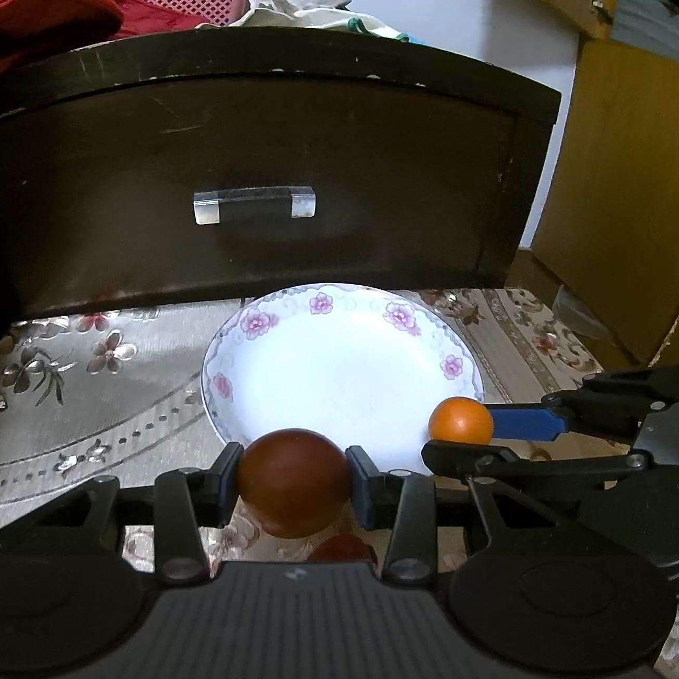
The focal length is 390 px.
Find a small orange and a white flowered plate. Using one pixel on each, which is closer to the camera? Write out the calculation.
Small orange: at (461, 421), depth ~ 16.9 cm
White flowered plate: at (344, 366), depth ~ 27.5 cm
Depths: 16.9 < 27.5
Closer: small orange
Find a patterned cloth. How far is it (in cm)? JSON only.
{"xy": [83, 418], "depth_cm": 24.0}
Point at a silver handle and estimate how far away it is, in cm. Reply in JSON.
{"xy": [254, 205], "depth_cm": 26.2}
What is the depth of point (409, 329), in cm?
28.5
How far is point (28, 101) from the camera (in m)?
0.175
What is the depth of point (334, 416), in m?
0.246
